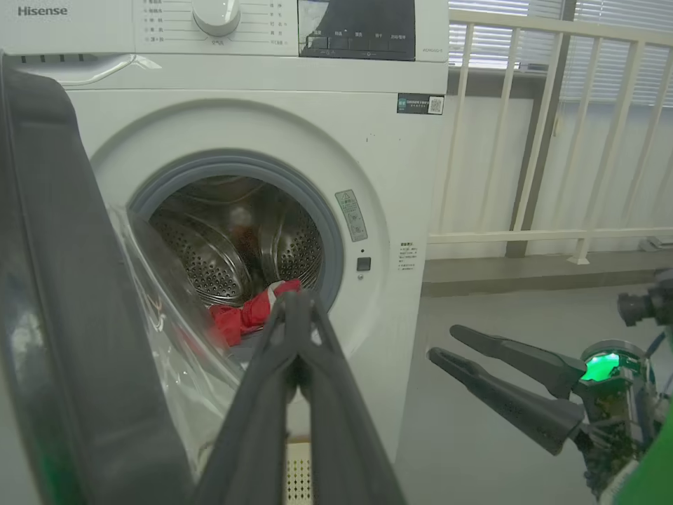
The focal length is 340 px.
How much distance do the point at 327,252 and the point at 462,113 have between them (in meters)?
1.29

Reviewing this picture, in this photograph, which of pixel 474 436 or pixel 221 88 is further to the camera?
pixel 474 436

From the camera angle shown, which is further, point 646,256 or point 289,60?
point 646,256

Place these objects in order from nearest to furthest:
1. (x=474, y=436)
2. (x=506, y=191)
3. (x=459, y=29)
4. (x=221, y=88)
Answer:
(x=221, y=88) → (x=474, y=436) → (x=459, y=29) → (x=506, y=191)

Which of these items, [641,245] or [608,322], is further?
[641,245]

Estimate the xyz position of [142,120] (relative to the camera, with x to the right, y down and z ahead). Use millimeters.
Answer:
(-238, -163, 402)

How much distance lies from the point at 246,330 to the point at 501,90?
5.035ft

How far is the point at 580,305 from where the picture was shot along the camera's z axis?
1494 mm

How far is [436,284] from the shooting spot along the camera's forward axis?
5.085 feet

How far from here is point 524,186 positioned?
5.533 feet

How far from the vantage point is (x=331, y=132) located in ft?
1.50

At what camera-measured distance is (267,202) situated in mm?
829

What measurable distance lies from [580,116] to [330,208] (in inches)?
63.54

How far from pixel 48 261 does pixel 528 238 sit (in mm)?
1902

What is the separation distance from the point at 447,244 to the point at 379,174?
1.39 m

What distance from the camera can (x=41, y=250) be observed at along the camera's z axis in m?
0.10

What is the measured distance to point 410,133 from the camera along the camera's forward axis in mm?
483

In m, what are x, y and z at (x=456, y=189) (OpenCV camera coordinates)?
(0.550, -0.286, 1.662)

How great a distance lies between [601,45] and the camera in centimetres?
148.4

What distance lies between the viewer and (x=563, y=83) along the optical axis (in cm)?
154.6

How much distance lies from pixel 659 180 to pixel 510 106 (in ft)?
2.83

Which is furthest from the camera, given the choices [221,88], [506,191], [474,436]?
[506,191]

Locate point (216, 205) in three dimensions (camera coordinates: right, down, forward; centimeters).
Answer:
(-28.9, -11.3, 81.0)
